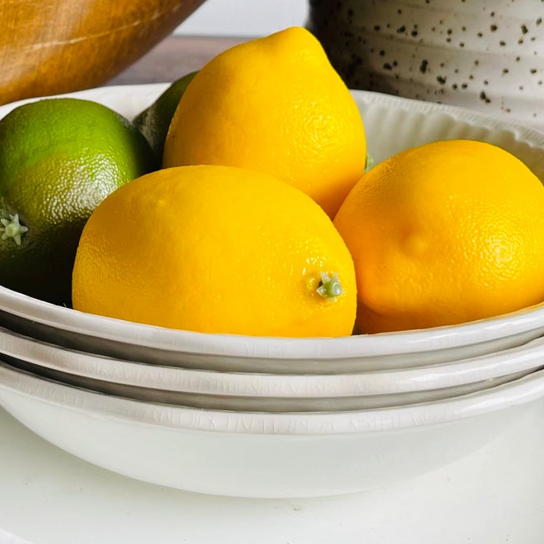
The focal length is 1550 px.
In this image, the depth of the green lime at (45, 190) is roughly 46 centimetres.
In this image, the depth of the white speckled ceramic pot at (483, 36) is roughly 63 centimetres.
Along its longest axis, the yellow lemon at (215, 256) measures 7 centimetres.
